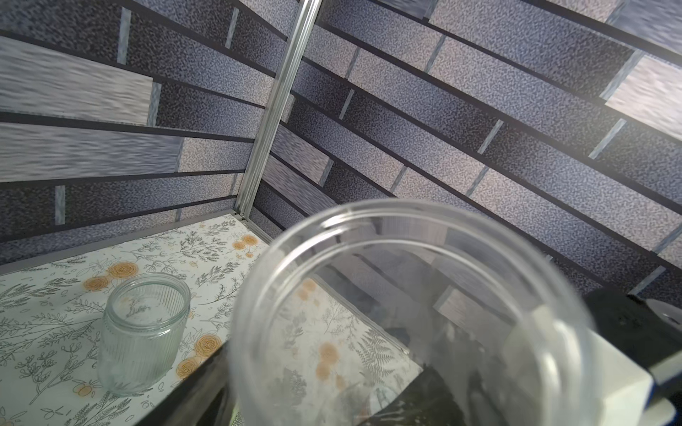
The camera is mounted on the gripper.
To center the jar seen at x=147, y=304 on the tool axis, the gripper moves 224 millimeters to the left and 123 millimeters down.
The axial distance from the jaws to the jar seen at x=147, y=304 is 136 millimeters.
